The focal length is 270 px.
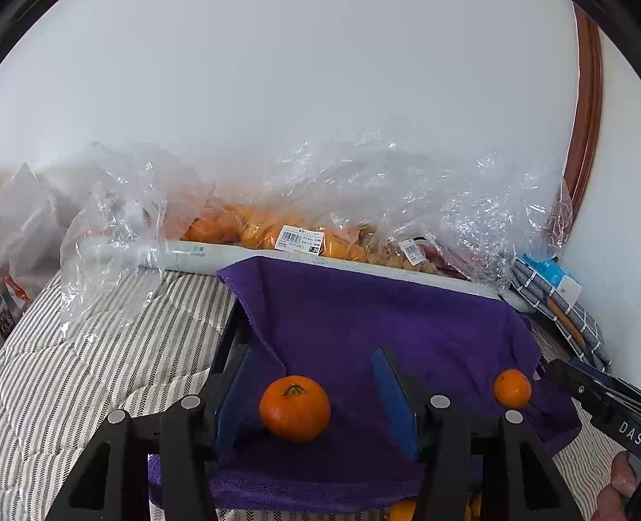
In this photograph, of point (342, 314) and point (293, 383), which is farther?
point (342, 314)

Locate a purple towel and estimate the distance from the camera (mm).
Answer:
(363,328), 245 mm

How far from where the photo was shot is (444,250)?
0.34 m

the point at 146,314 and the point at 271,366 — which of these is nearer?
the point at 271,366

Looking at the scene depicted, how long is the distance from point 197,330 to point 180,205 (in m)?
0.15

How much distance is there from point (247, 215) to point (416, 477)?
1.151 feet

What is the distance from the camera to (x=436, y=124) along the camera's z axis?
37.0 centimetres

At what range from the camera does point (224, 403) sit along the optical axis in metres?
0.07

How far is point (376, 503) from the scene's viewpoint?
3.68 inches

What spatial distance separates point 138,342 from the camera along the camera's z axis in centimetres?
17.7

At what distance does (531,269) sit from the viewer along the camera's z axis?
0.33 meters

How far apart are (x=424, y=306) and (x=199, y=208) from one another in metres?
0.30

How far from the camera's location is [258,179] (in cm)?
36.9

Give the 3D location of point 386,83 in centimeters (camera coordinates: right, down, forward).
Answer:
(10.2, -27.4, 33.3)

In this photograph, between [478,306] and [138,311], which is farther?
[478,306]

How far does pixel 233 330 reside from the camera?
0.18 meters

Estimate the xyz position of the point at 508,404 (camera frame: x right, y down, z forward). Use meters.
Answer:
(0.171, 0.124, 0.166)

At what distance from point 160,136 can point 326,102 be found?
257 mm
